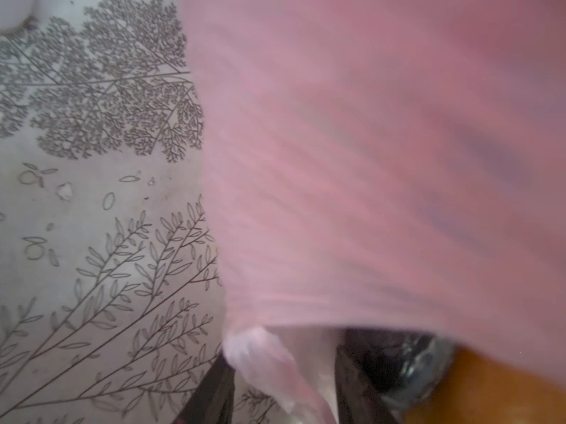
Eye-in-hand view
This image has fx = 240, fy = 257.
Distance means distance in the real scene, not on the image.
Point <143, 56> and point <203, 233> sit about 0.090 meters from each other.
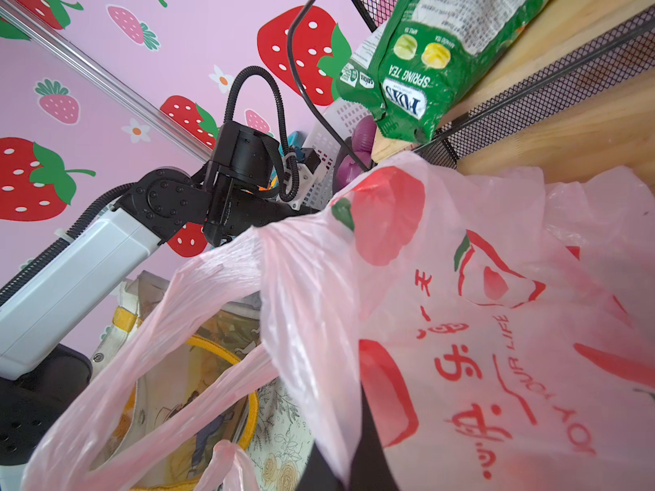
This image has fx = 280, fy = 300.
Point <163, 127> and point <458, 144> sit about 0.804 meters from each other.
